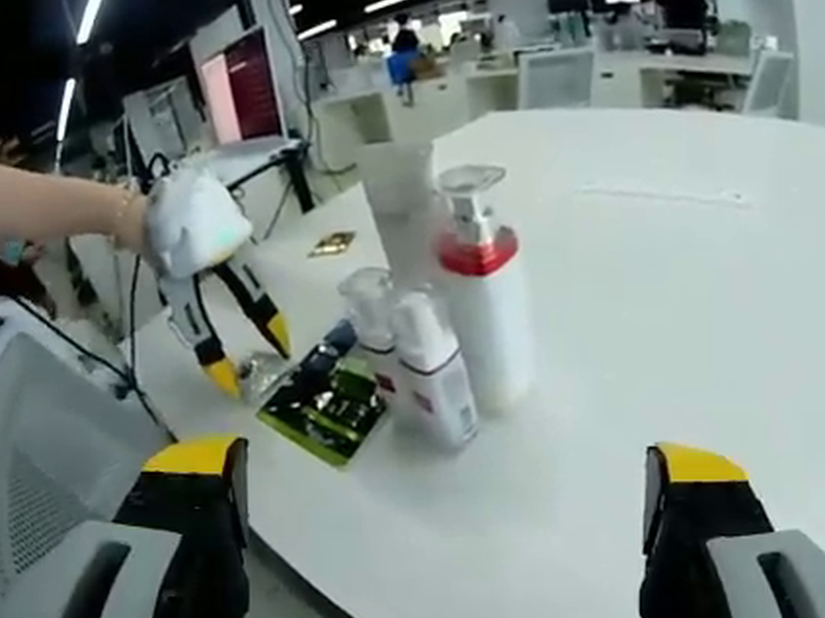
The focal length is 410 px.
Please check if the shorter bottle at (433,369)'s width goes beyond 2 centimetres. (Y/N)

Y.

